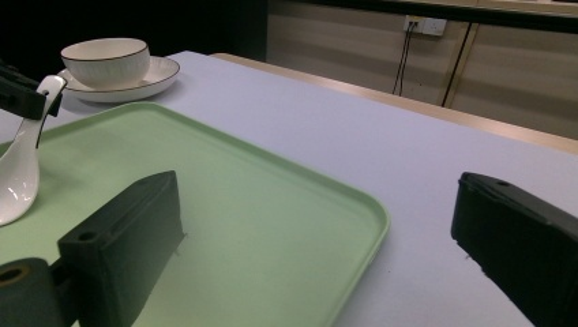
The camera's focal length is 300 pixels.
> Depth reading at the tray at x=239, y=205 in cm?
Approximately 26.0 centimetres.
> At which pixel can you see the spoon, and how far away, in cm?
x=21, y=169, 25.2 centimetres
